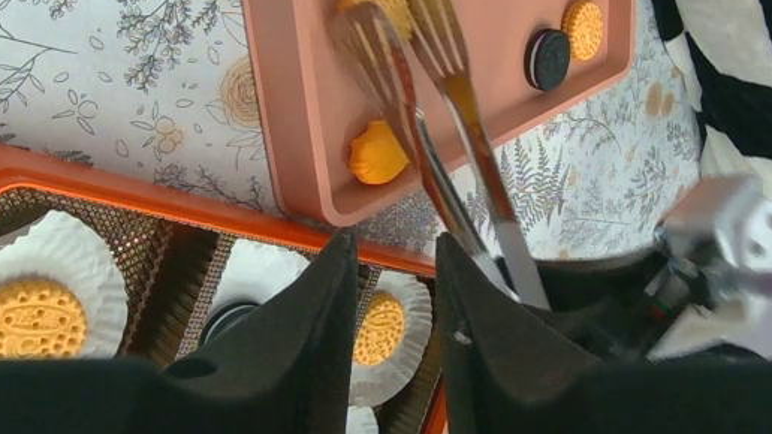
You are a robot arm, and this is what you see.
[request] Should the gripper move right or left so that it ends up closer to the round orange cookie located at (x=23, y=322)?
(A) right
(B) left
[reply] B
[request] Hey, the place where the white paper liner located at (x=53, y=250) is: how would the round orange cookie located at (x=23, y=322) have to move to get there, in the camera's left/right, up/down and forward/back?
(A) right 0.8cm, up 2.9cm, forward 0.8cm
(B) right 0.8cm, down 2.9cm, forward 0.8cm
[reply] A
